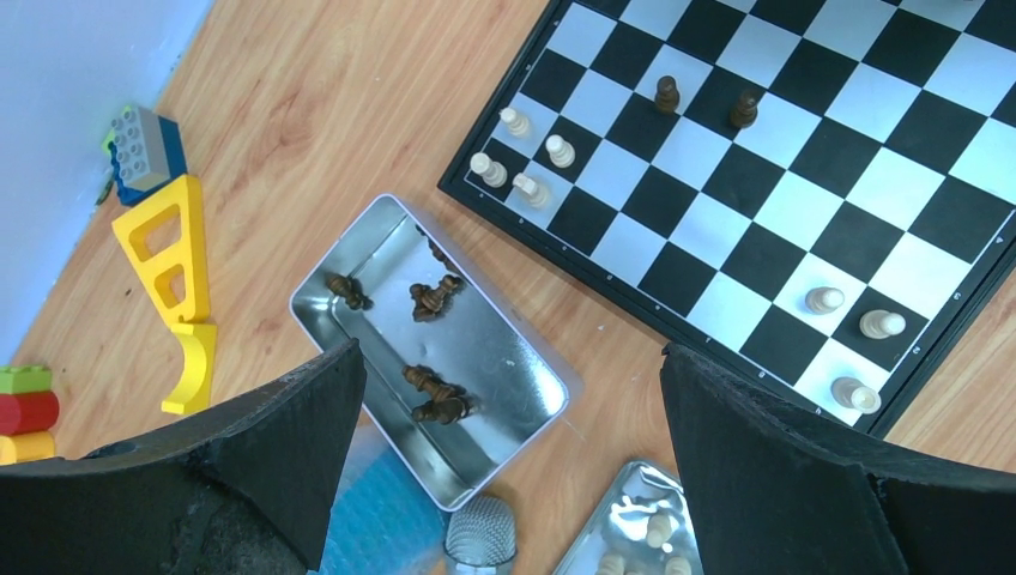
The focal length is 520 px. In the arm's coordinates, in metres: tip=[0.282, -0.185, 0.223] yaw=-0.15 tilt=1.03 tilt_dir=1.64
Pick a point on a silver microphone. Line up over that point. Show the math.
Silver microphone: pixel (481, 526)
Where the gripper would land: (618, 349)
Offset right in the picture ~ -0.081 m
Offset up in the picture ~ -0.112 m
Picture right, in the arm's axes = (cos(yaw), sin(yaw)) = (cos(-0.15), sin(-0.15)) = (0.989, -0.149)
Picture up, in the arm's axes = (-sin(yaw), cos(yaw)) = (0.149, 0.989)
Move = offset right * picture right + offset up * picture up = -0.081 * (0.989, -0.149) + (-0.112) * (0.149, 0.989) = (-0.097, -0.099) m
Target = tip + move = (0.282, -0.185) + (-0.097, -0.099) = (0.185, -0.284) m
Length of the move = sqrt((-0.097)**2 + (-0.099)**2) = 0.139 m
Lined up before moving (within 0.02 m)? 0.139 >= 0.02, so no
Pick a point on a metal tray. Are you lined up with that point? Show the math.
Metal tray: pixel (484, 350)
Where the gripper would land: (618, 349)
Offset right in the picture ~ -0.095 m
Offset up in the picture ~ -0.001 m
Picture right, in the arm's axes = (cos(yaw), sin(yaw)) = (cos(-0.15), sin(-0.15)) = (0.989, -0.149)
Picture up, in the arm's axes = (-sin(yaw), cos(yaw)) = (0.149, 0.989)
Move = offset right * picture right + offset up * picture up = -0.095 * (0.989, -0.149) + (-0.001) * (0.149, 0.989) = (-0.094, 0.013) m
Target = tip + move = (0.282, -0.185) + (-0.094, 0.013) = (0.188, -0.172) m
Length of the move = sqrt((-0.094)**2 + 0.013**2) = 0.095 m
Lined up (within 0.02 m)? 0.095 >= 0.02, so no
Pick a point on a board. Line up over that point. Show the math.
Board: pixel (707, 218)
Where the gripper would land: (618, 349)
Offset right in the picture ~ 0.058 m
Offset up in the picture ~ 0.081 m
Picture right, in the arm's axes = (cos(yaw), sin(yaw)) = (cos(-0.15), sin(-0.15)) = (0.989, -0.149)
Picture up, in the arm's axes = (-sin(yaw), cos(yaw)) = (0.149, 0.989)
Move = offset right * picture right + offset up * picture up = 0.058 * (0.989, -0.149) + 0.081 * (0.149, 0.989) = (0.069, 0.071) m
Target = tip + move = (0.282, -0.185) + (0.069, 0.071) = (0.351, -0.114) m
Length of the move = sqrt(0.069**2 + 0.071**2) = 0.099 m
Lined up before moving (within 0.02 m)? 0.099 >= 0.02, so no
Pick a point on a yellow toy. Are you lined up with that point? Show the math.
Yellow toy: pixel (174, 200)
Where the gripper would land: (618, 349)
Offset right in the picture ~ -0.384 m
Offset up in the picture ~ 0.125 m
Picture right, in the arm's axes = (cos(yaw), sin(yaw)) = (cos(-0.15), sin(-0.15)) = (0.989, -0.149)
Picture up, in the arm's axes = (-sin(yaw), cos(yaw)) = (0.149, 0.989)
Move = offset right * picture right + offset up * picture up = -0.384 * (0.989, -0.149) + 0.125 * (0.149, 0.989) = (-0.361, 0.181) m
Target = tip + move = (0.282, -0.185) + (-0.361, 0.181) = (-0.079, -0.004) m
Length of the move = sqrt((-0.361)**2 + 0.181**2) = 0.404 m
Lined up (within 0.02 m)? 0.404 >= 0.02, so no
